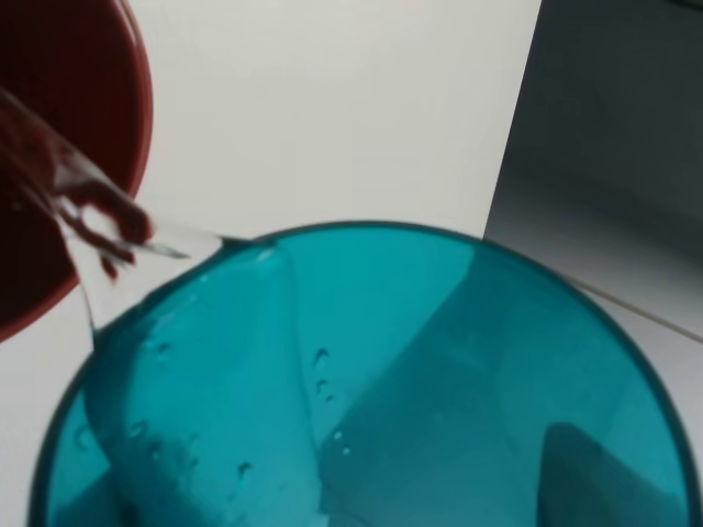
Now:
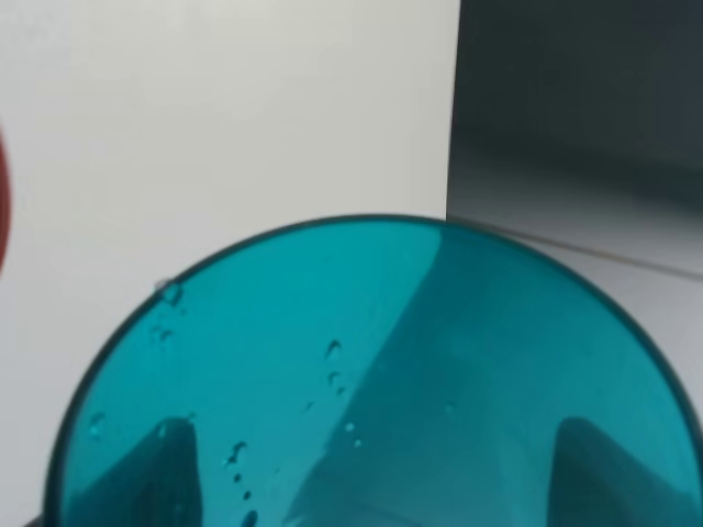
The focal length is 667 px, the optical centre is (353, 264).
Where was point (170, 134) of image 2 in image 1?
[257, 97]
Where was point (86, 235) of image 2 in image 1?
[163, 182]
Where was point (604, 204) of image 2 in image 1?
[645, 238]
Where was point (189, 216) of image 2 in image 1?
[258, 181]
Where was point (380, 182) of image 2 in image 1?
[436, 179]
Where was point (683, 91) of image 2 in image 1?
out of view
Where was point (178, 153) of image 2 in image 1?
[260, 117]
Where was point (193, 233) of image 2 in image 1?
[259, 198]
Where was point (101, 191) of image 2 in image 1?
[185, 142]
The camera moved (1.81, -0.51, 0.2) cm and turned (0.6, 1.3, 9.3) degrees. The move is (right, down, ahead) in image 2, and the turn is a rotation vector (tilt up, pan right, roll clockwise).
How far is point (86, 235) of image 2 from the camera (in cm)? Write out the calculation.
In image 1: (163, 182)
Lens distortion: small
Without the rotation = (163, 182) rotated by (-0.6, -1.3, -9.3) degrees = (137, 222)
Shift in x = 137 - 86 = 51 px
Pixels from centre = 137 - 353 = -216 px
Depth = (focal length · move right - pixels from centre · move ahead) / shift = (667 · 1.81 - (-216) · 0.2) / 51 = (1207.27 - (-43.2)) / 51 = 1250.47 / 51 = 24.5 cm
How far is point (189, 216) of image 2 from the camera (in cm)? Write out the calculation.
In image 1: (258, 181)
Lens distortion: small
Without the rotation = (258, 181) rotated by (-0.6, -1.3, -9.3) degrees = (231, 205)
Shift in x = 231 - 189 = 42 px
Pixels from centre = 231 - 353 = -122 px
Depth = (focal length · move right - pixels from centre · move ahead) / shift = (667 · 1.81 - (-122) · 0.2) / 42 = (1207.27 - (-24.4)) / 42 = 1231.67 / 42 = 29.3 cm
